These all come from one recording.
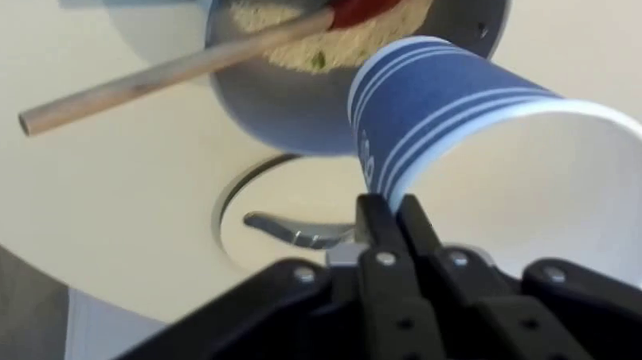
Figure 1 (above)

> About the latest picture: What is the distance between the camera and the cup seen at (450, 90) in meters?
0.183 m
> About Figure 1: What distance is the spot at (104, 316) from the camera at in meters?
1.608 m
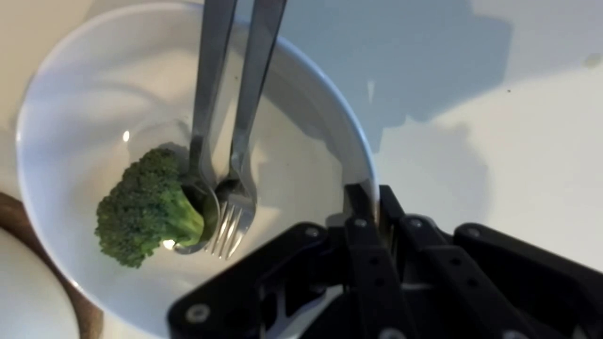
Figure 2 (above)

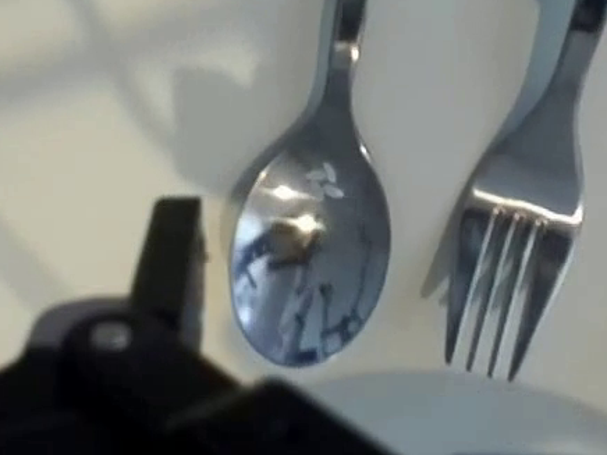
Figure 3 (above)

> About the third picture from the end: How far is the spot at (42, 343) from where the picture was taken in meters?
1.980 m
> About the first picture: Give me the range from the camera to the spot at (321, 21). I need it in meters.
0.402 m
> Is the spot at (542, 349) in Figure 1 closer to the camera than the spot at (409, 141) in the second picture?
yes
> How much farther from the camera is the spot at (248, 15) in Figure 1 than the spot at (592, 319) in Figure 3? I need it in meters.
0.188 m
